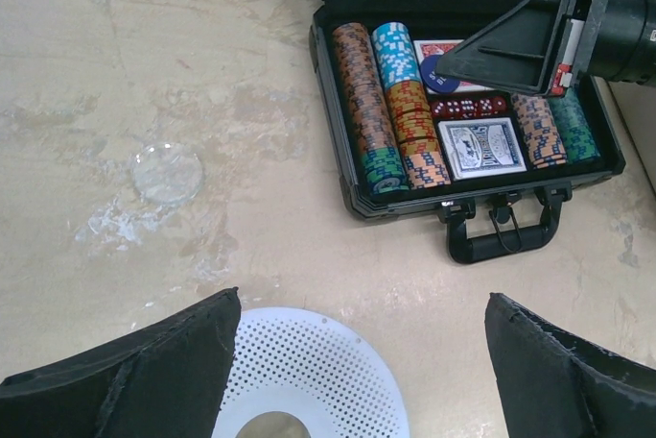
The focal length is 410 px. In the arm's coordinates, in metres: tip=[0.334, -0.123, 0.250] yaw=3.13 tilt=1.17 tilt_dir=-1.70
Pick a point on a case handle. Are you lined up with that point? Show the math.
Case handle: pixel (502, 243)
Spot straight below the gripper: (313, 333)
Gap right in the image ~ 0.189 m
Gap up in the image ~ 0.094 m
Image right, in the arm's axes = (cos(yaw), sin(yaw)) = (cos(3.13), sin(3.13)) = (-1.000, 0.012)
Image up, in the arm's axes = (-sin(yaw), cos(yaw)) = (-0.012, -1.000)
Move = gap right * image right + gap up * image up = 0.189 * (-1.000, 0.012) + 0.094 * (-0.012, -1.000) = (-0.190, -0.092) m
Goal = tip + move = (0.334, -0.123) + (-0.190, -0.092) = (0.144, -0.215) m
Length of the move = sqrt((-0.190)**2 + (-0.092)**2) = 0.211 m
Lined up (within 0.02 m)? 0.211 >= 0.02, so no
